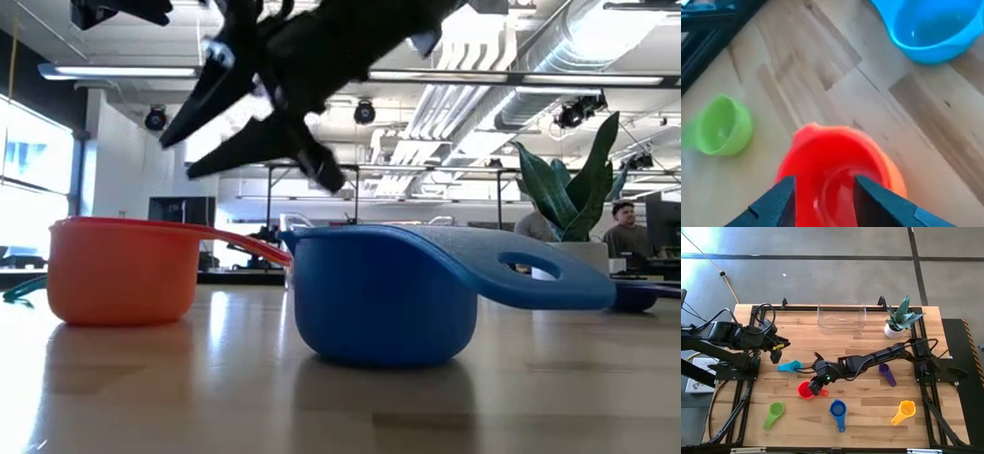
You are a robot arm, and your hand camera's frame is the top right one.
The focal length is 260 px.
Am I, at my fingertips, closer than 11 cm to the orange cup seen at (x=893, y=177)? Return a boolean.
true

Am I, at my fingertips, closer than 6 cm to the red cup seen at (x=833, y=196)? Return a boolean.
false

